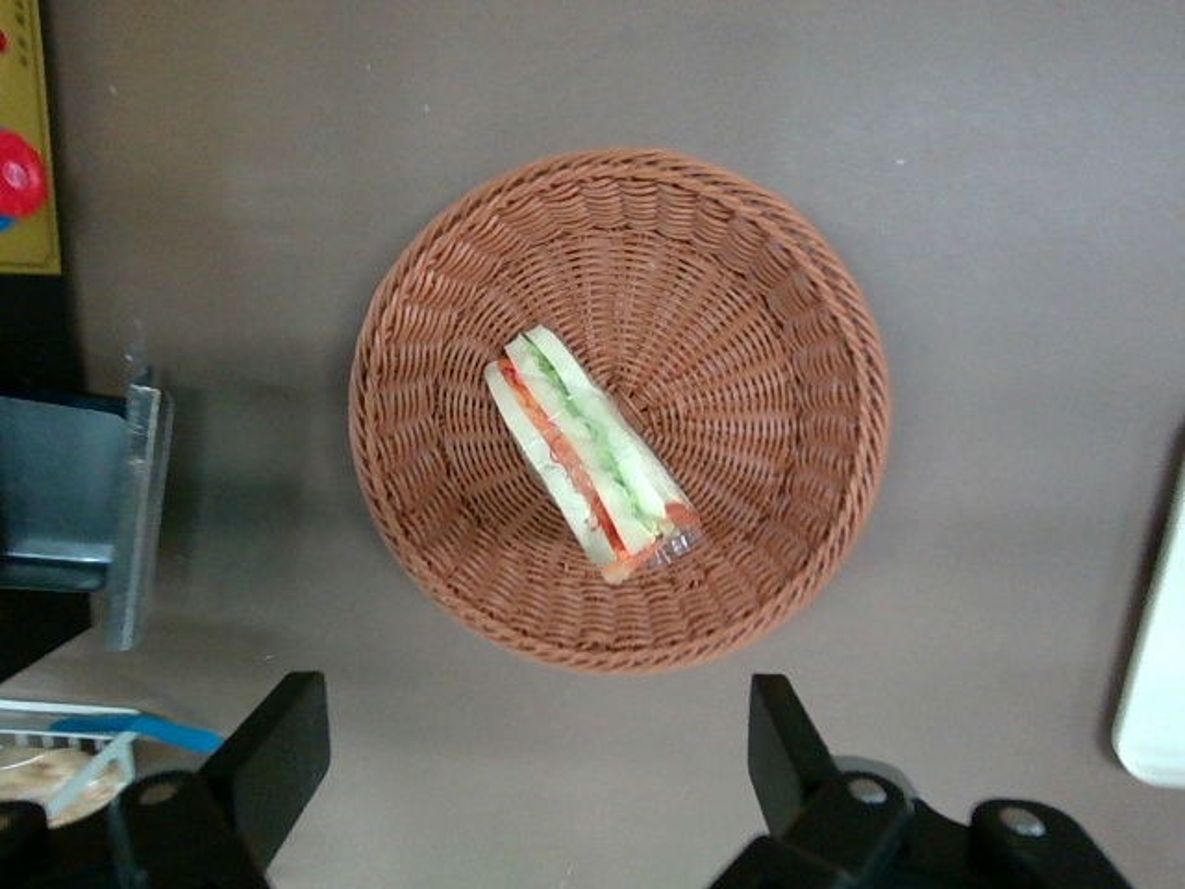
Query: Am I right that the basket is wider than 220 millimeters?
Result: yes
